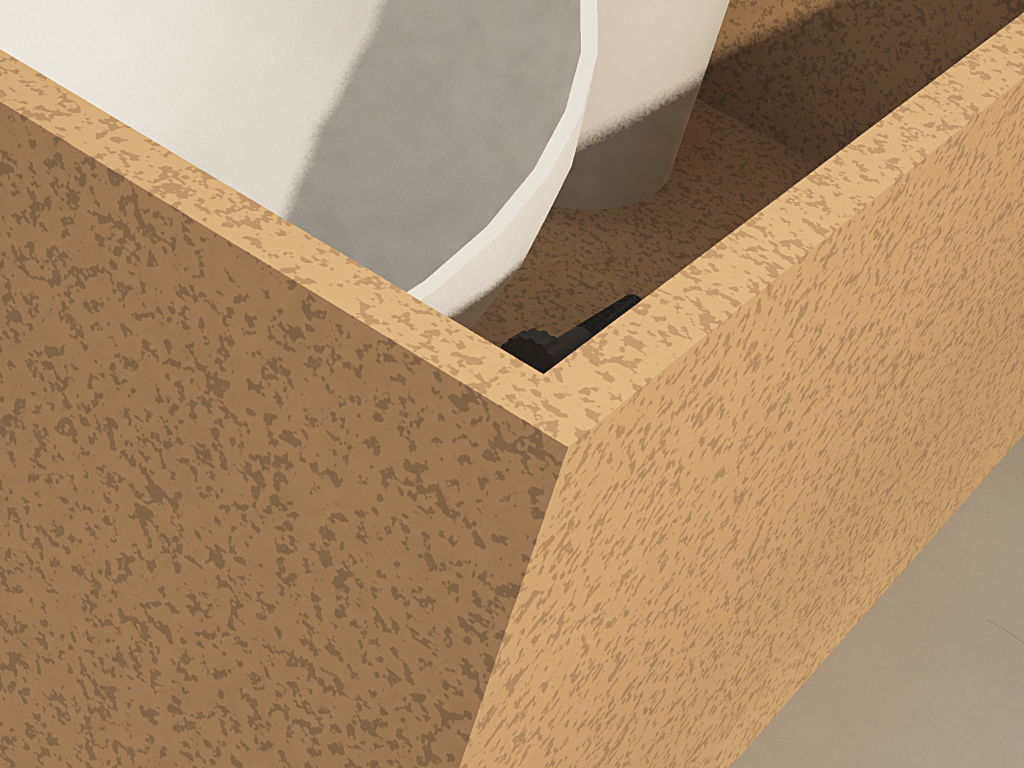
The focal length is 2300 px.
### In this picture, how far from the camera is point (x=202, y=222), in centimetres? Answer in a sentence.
The z-distance from the camera to point (x=202, y=222) is 28.2cm.

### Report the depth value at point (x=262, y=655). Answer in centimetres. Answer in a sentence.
Judging by eye, point (x=262, y=655) is 30.8cm from the camera.

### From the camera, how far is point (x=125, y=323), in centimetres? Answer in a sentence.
In this image, the depth of point (x=125, y=323) is roughly 29.6cm.

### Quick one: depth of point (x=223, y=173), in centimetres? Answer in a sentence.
The distance between the camera and point (x=223, y=173) comes out to 48.4cm.

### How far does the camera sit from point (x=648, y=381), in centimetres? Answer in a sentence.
From where the picture was taken, point (x=648, y=381) is about 27.9cm away.

